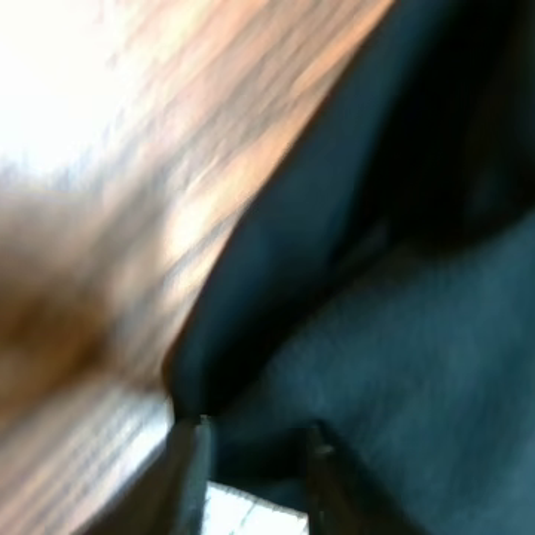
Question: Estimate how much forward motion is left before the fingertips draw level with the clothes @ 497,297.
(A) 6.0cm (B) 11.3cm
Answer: A

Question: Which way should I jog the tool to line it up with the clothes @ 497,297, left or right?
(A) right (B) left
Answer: A

